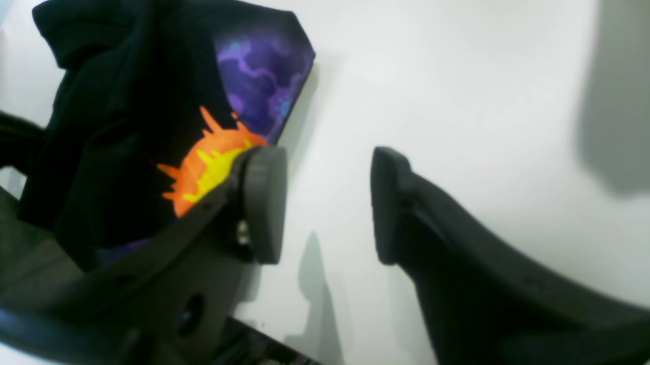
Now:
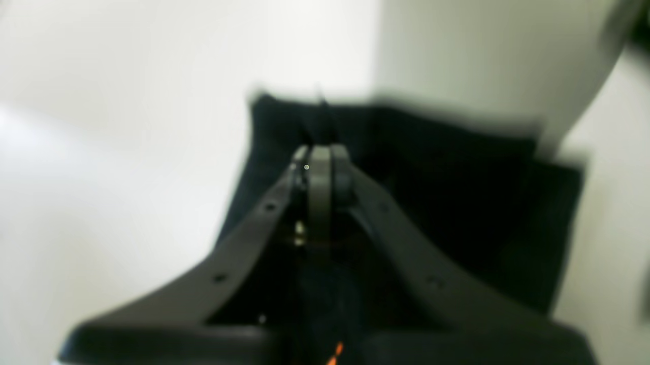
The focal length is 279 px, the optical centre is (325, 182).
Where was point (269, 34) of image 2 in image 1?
out of view
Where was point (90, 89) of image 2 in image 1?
out of view
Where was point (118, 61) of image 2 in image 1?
out of view
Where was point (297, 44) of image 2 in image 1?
out of view
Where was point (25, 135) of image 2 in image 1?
out of view
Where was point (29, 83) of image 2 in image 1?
out of view
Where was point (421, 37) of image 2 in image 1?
out of view
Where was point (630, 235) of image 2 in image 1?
out of view
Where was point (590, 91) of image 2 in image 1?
out of view
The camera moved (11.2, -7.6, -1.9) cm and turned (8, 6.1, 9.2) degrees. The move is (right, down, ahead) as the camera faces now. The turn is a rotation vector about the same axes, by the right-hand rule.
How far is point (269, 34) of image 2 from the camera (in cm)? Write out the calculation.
In image 1: out of view, so can't triangulate
Depth ≈ 25.3 cm
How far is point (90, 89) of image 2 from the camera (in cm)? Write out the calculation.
In image 1: out of view, so can't triangulate
Depth ≈ 27.9 cm
